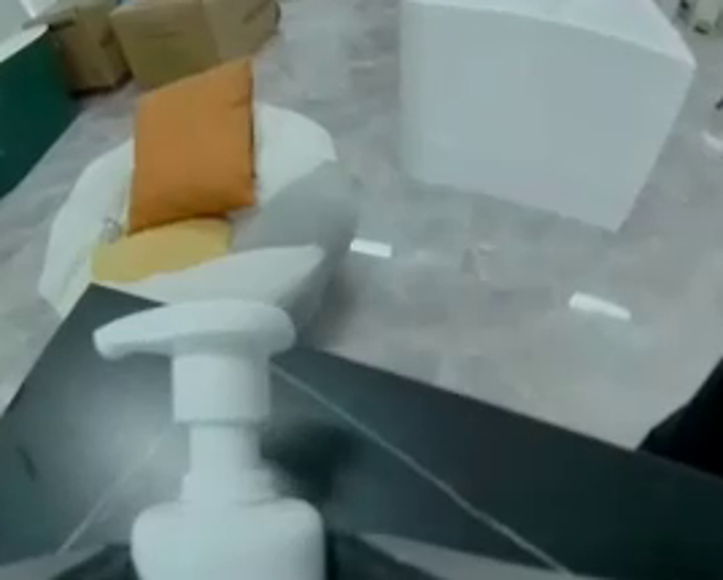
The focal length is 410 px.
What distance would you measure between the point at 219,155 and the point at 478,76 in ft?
2.276

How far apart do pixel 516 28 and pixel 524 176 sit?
0.415 metres

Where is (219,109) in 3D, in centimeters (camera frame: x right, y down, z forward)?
(-35.5, -50.3, 103.1)

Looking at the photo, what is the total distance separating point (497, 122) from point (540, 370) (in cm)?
64.6

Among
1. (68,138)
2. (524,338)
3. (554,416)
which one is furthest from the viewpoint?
(68,138)

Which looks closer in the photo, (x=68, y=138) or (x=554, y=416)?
(x=554, y=416)

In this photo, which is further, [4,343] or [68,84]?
[68,84]

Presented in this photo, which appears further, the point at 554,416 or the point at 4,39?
the point at 4,39

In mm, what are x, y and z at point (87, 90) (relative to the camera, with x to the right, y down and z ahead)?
(-1463, -1221, 1886)

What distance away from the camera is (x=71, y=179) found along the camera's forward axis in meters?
1.460

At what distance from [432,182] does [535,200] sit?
0.316 metres

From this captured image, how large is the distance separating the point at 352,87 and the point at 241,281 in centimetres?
127.9

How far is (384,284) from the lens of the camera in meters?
1.115

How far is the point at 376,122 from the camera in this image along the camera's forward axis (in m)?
1.593

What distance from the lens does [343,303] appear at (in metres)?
1.079

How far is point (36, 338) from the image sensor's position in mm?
986

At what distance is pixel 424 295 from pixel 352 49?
5.086ft

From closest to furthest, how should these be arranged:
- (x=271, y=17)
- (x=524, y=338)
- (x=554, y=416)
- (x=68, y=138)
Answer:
(x=554, y=416) < (x=524, y=338) < (x=68, y=138) < (x=271, y=17)

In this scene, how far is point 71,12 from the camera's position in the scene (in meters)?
1.515

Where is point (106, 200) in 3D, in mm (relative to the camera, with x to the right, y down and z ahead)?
(-726, -288, 1035)

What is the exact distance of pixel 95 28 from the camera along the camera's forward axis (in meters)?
1.610

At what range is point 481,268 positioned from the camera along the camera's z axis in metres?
1.146

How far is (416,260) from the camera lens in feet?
3.821
